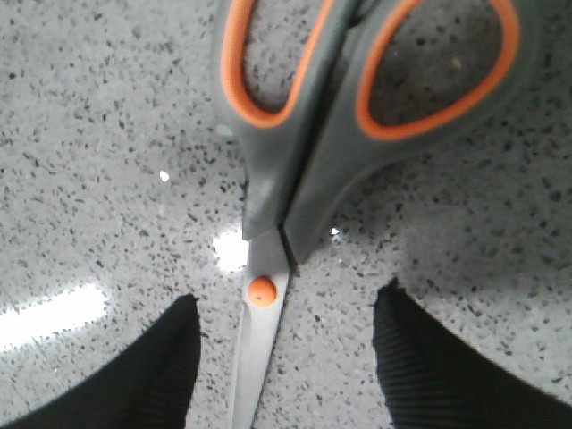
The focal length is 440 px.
The camera sees the point at (138, 112) at a depth of 6 inches.
As for the point at (89, 399) and the point at (508, 121), the farther away is the point at (508, 121).
The distance between the lens and the point at (3, 332) is 8 inches.
Between the point at (391, 219) and the point at (478, 124), the one that lies farther from the camera is the point at (391, 219).
The point at (164, 20) appears at a camera distance of 5 inches.
The point at (89, 399) and the point at (478, 124) sit about 4 inches from each other.
